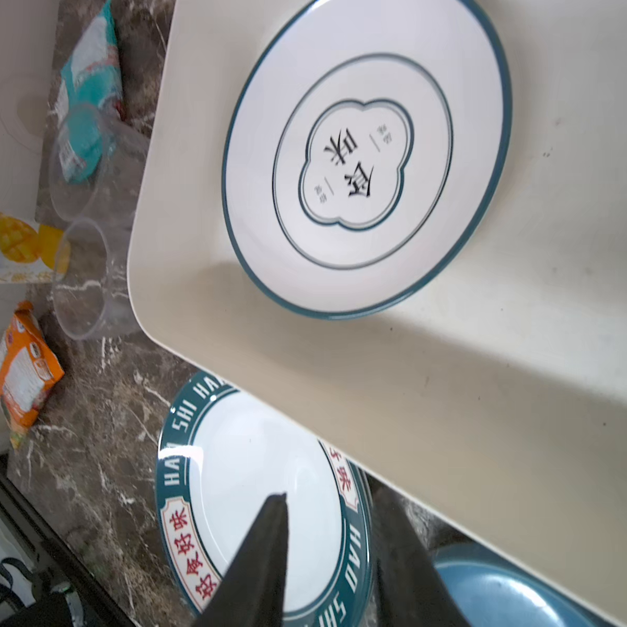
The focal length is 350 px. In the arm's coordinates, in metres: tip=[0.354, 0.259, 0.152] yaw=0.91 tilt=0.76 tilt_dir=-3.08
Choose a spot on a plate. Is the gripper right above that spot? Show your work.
Plate: at (363, 158)
Where the gripper would land: (445, 417)
Error right in the image ≈ -0.042 m
Error up in the image ≈ 0.151 m
Image right, in the arm's axes = (cos(yaw), sin(yaw)) = (cos(0.91), sin(0.91)) = (0.614, 0.790)
Image up, in the arm's axes = (-sin(yaw), cos(yaw)) = (-0.790, 0.614)
Move = error right * image right + error up * image up = -0.042 * (0.614, 0.790) + 0.151 * (-0.790, 0.614) = (-0.145, 0.060) m
Goal = tip + move = (0.354, 0.259) + (-0.145, 0.060) = (0.209, 0.319) m
Distance to move = sqrt((-0.145)^2 + 0.060^2) = 0.157 m
Lined up (within 0.02 m)? 0.157 >= 0.02, so no
